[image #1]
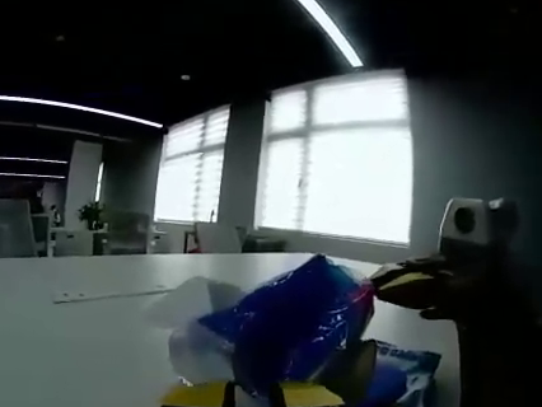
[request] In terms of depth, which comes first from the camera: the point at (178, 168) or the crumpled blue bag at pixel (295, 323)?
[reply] The crumpled blue bag at pixel (295, 323), by the look of it.
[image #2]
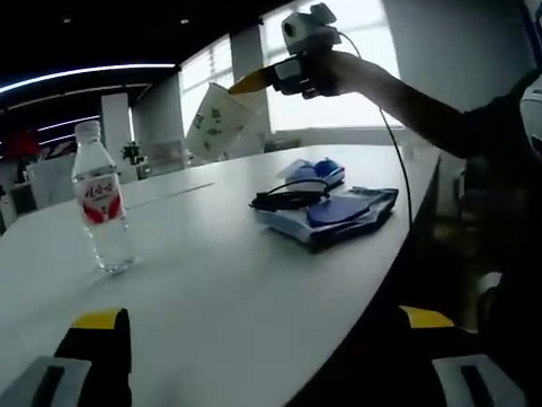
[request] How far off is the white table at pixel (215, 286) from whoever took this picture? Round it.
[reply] Around 0.2 metres.
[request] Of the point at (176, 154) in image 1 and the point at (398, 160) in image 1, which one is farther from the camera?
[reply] The point at (176, 154) in image 1 is further away.
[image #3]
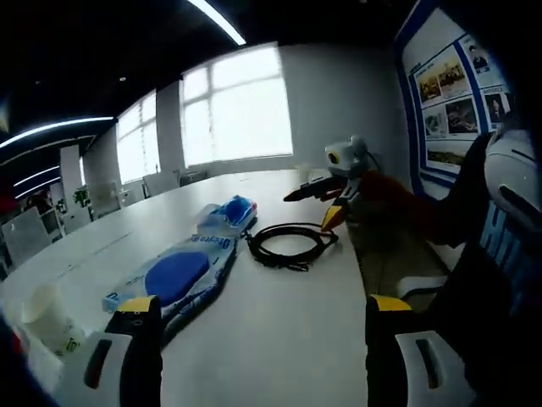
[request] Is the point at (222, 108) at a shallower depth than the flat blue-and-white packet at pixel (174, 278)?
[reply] nope
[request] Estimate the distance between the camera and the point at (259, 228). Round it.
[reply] Its depth is about 0.4 metres.
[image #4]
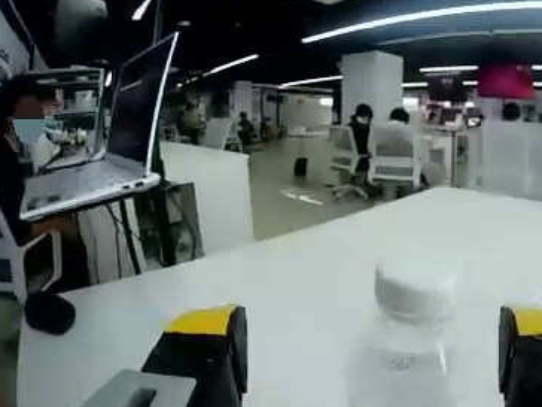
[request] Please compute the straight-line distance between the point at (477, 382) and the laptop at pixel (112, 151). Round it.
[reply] That's roughly 0.8 metres.
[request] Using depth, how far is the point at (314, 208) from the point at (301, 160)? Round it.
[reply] Straight line: 1.6 metres.
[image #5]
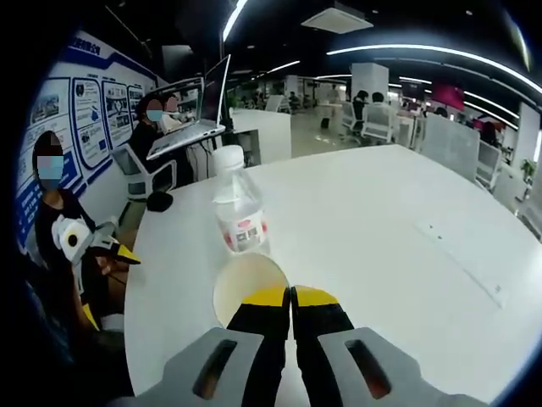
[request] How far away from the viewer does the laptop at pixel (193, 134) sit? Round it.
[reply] The depth is 0.5 metres.
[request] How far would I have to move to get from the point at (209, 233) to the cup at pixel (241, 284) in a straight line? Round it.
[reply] My estimate is 0.2 metres.
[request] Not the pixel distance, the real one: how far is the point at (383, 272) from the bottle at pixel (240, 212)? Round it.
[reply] ~0.2 metres
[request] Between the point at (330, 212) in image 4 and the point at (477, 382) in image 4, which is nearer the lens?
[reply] The point at (477, 382) in image 4 is the nearer one.
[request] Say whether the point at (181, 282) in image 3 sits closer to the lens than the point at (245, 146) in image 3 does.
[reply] yep
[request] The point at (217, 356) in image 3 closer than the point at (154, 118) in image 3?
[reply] yep
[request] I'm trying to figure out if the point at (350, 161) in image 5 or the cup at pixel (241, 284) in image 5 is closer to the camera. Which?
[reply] The cup at pixel (241, 284) in image 5.
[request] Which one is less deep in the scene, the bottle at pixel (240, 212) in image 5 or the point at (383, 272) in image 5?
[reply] The bottle at pixel (240, 212) in image 5.
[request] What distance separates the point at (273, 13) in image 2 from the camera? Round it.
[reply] 2.6 metres or so.
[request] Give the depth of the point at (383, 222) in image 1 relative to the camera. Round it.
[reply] The depth is 2.4 metres.
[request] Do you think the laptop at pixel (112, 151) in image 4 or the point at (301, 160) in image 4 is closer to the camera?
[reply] The laptop at pixel (112, 151) in image 4, I think.
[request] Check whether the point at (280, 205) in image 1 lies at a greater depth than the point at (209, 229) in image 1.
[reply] yep
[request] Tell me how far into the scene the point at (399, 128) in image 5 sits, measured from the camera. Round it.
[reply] 2.8 metres from the camera.
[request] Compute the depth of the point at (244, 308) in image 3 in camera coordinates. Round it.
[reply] The depth is 0.2 metres.
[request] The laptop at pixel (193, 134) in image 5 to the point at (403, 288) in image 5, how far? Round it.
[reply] 0.7 metres or so.
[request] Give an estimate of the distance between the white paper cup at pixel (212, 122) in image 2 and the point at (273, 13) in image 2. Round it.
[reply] That's roughly 3.5 metres.
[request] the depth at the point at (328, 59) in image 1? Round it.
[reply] The depth is 3.0 metres.
